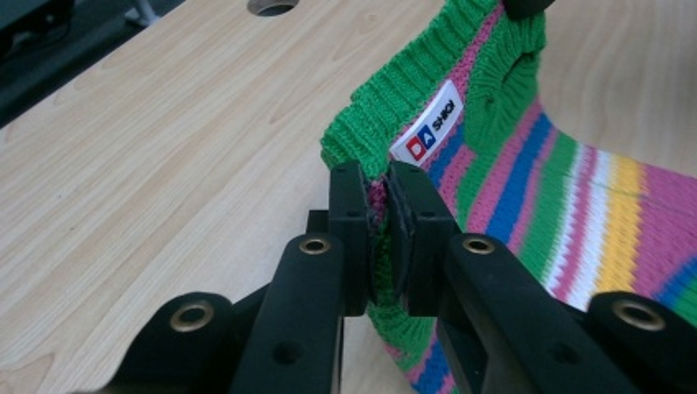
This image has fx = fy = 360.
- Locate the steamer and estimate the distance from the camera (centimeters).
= steamer not found
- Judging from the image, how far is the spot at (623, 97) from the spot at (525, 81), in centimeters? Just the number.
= 9.2
